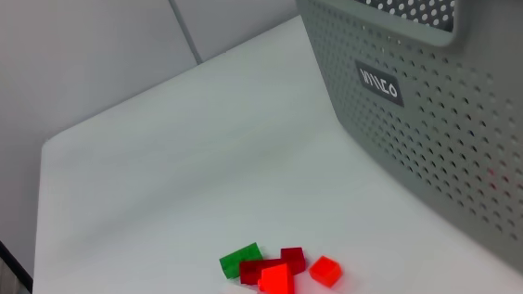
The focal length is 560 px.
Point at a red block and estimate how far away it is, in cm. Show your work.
Pixel: (325, 270)
Opposite edges: (316, 261), (336, 281)
Apparent size = sqrt((336 - 316)**2 + (281 - 261)**2) = 28 px
True size ~ 1.9 cm
Depth = focal length * true size / apparent size = 560 * 1.9 / 28 = 38.0 cm
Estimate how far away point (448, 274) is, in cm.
35.7
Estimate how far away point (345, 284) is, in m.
0.382
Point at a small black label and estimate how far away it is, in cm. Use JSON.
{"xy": [384, 84], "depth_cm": 36.0}
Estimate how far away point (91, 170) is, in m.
0.664
